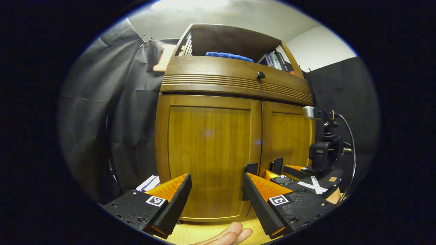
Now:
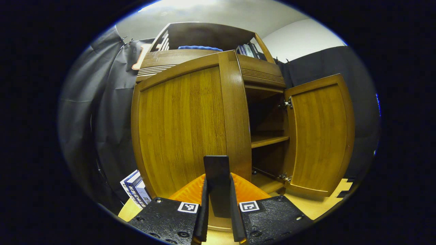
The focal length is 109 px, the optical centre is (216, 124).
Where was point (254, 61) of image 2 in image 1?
[285, 75]
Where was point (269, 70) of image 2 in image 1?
[298, 86]
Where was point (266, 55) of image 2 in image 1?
[293, 66]
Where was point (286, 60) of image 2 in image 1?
[309, 69]
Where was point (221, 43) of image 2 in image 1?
[248, 48]
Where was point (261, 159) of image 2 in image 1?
hidden
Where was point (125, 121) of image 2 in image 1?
[144, 124]
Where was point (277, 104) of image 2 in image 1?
hidden
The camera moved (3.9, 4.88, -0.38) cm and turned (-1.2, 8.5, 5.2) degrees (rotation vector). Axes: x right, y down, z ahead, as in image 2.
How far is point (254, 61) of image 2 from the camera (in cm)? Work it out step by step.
In image 1: (285, 75)
Lens distortion: too large to triangulate
Depth ≈ 36.2 cm
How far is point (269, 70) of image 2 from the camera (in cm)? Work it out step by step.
In image 1: (298, 86)
Lens distortion: too large to triangulate
Depth ≈ 37.6 cm
